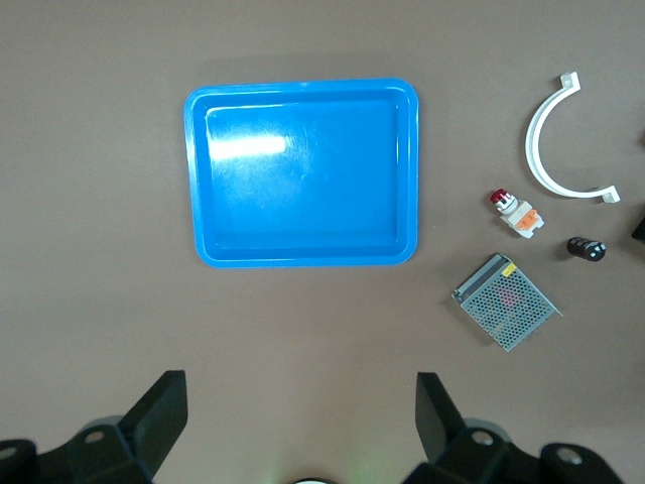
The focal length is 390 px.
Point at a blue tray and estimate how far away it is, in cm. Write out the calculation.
Pixel: (303, 168)
Endpoints: (190, 177), (418, 170)
Apparent span = sqrt((418 - 190)**2 + (177 - 170)**2) = 228 px
Physical span ~ 33.1 cm
Distance = focal length * physical span / apparent span = 390 * 33.1 / 228 = 56.6 cm
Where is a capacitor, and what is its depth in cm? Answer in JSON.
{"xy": [588, 249], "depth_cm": 54.9}
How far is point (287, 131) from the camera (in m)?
0.58
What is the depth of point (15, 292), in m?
0.64
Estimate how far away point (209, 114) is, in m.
0.58
